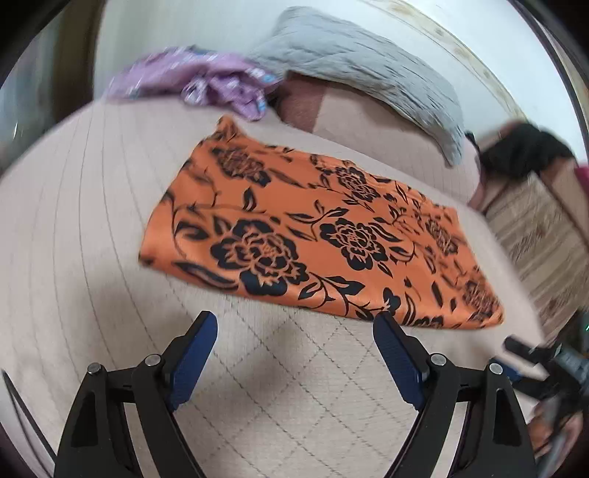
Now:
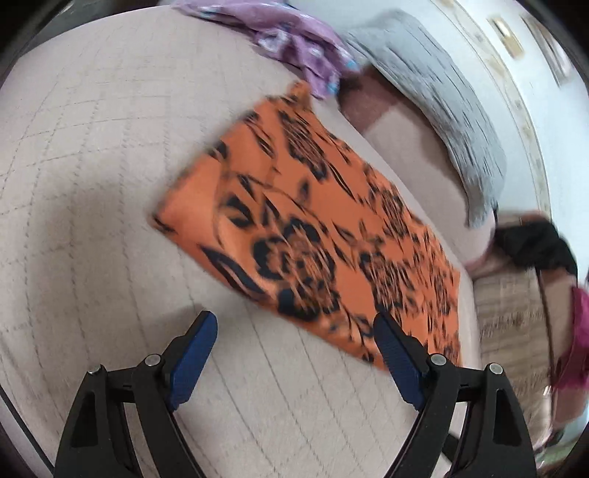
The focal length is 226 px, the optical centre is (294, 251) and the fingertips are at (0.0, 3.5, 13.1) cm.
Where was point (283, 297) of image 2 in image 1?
[248, 281]
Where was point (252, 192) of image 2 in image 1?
[200, 215]
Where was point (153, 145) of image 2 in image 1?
[129, 214]
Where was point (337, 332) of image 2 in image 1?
[312, 296]
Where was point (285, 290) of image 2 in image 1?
[248, 275]
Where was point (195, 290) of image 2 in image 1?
[183, 299]
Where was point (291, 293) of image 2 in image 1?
[255, 276]
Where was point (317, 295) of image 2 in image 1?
[280, 271]
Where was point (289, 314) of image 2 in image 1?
[258, 293]
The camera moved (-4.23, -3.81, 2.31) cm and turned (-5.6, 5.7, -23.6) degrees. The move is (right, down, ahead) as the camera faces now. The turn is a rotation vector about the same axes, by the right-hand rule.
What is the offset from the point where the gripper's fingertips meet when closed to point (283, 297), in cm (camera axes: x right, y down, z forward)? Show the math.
Same point in image 1: (248, 281)
Lens distortion: small
Without the rotation = (248, 281) rotated by (5.6, -5.7, 23.6) degrees = (221, 234)
Disparity in y = 234 - 297 = -63 px
Pixels from centre = 234 - 251 = -17 px
Depth = (focal length × move down - pixels from centre × move ahead) / disparity = (226 × (-3.81) - (-17) × 2.31) / (-63) = (-861.06 - (-39.27)) / (-63) = -821.79 / (-63) = 13.0 cm
Right of the camera = (x - centre x) × depth / focal length = (283 - 294) × 13.0 / 226 = -0.6 cm
Down from the camera = (y - centre y) × depth / focal length = (297 - 251) × 13.0 / 226 = 2.6 cm
Offset = (right, down, depth) - fingertips = (-0.6, 2.6, 13.0) - (0.0, 3.5, 13.1) = (-0.6, -0.9, -0.1) cm
Between the fingers? yes
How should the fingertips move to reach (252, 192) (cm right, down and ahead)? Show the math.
Same point in image 1: (200, 215)
Lens distortion: too large to triangulate
Depth by eye ≈ 13.7 cm
Right of the camera = (x - centre x) × depth / focal length = (252 - 294) × 13.7 / 226 = -2.5 cm
Down from the camera = (y - centre y) × depth / focal length = (192 - 251) × 13.7 / 226 = -3.6 cm
Offset = (right, down, depth) - fingertips = (-2.5, -3.6, 13.7) - (0.0, 3.5, 13.1) = (-2.5, -7.1, 0.6) cm
Between the fingers? no
